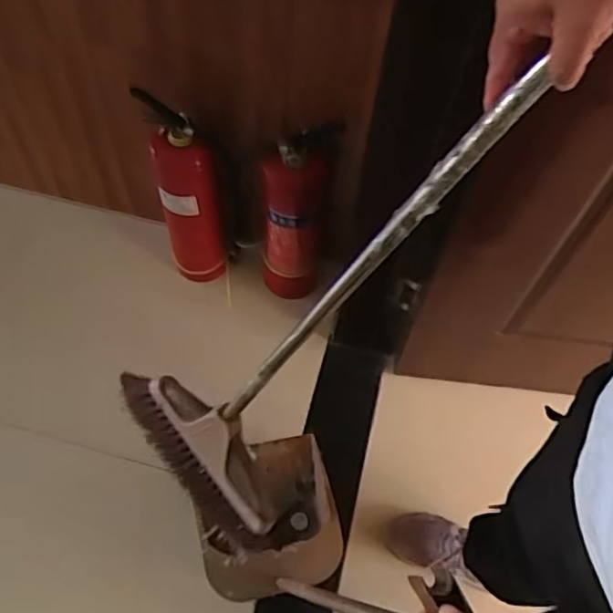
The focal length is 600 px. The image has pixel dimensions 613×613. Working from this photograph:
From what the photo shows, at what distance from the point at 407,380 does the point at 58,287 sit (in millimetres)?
829

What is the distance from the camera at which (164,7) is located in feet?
3.65

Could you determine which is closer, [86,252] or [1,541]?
[1,541]

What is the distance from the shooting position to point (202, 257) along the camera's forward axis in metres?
1.35

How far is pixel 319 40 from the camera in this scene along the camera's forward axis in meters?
1.27

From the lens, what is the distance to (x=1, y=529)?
1069mm

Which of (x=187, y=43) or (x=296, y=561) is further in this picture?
(x=187, y=43)

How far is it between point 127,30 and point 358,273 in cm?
87.9

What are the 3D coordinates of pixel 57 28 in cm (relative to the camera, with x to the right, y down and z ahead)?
(-47.9, -53.3, 115.6)

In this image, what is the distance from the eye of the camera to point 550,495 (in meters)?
0.66

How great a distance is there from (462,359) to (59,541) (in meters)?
0.85

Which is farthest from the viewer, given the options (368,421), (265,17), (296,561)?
(368,421)

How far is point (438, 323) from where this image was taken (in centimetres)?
113.5

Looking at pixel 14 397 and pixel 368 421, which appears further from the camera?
pixel 14 397

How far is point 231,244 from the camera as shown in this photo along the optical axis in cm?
132.9

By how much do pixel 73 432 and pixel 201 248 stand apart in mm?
571

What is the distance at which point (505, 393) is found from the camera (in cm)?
130.6

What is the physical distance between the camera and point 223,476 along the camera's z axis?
85.7 centimetres

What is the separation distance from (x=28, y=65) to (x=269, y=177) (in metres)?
0.58

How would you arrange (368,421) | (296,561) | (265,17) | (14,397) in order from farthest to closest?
(14,397), (368,421), (265,17), (296,561)

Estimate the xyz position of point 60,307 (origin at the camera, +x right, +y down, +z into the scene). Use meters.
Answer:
(-0.580, 0.003, 1.420)

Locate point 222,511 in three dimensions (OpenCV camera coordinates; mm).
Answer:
(-125, 302, 889)

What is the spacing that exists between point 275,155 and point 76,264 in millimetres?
578
